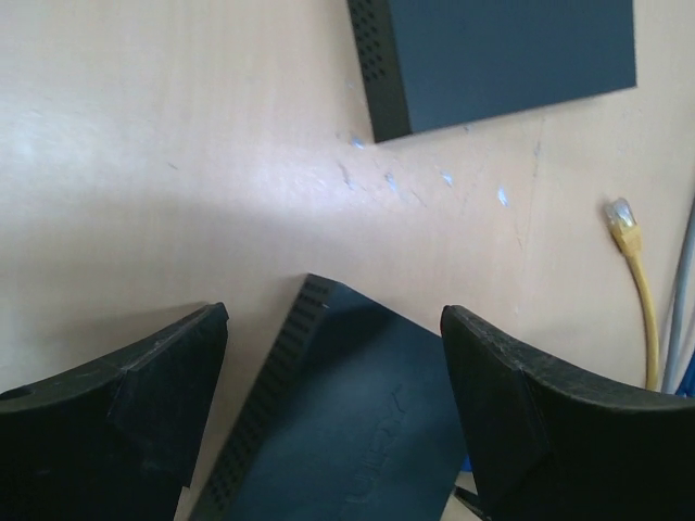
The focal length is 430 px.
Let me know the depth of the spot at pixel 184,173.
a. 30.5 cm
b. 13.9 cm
b

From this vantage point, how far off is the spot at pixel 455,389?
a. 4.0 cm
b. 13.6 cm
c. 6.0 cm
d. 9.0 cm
b

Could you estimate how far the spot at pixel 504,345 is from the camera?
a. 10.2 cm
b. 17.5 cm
a

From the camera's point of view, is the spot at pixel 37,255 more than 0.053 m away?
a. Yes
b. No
a

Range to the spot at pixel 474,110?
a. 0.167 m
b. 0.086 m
a

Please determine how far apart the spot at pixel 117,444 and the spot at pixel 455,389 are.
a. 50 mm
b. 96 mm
b

